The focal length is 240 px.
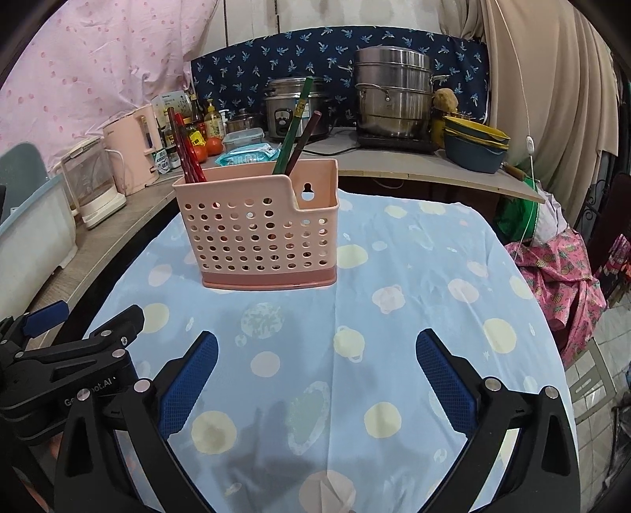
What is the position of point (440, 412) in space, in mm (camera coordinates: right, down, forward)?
(115, 138, 177)

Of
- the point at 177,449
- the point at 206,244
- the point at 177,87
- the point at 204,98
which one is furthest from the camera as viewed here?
the point at 204,98

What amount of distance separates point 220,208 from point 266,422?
21.6cm

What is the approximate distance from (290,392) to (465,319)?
0.218m

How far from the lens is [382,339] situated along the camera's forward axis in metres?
0.246

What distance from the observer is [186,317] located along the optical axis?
273 millimetres

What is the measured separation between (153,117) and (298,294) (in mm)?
651

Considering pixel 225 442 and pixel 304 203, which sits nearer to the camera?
pixel 225 442

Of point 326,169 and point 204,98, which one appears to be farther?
point 204,98

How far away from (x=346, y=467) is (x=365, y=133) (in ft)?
2.830

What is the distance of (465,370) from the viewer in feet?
0.218

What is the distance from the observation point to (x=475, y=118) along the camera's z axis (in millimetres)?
747

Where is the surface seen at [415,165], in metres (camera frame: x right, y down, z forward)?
(0.276, -0.279, 0.611)

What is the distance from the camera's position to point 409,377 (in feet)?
0.688

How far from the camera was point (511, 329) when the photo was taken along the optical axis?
0.763 feet

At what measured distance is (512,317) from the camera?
24.6 cm

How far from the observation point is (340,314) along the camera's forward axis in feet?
0.899
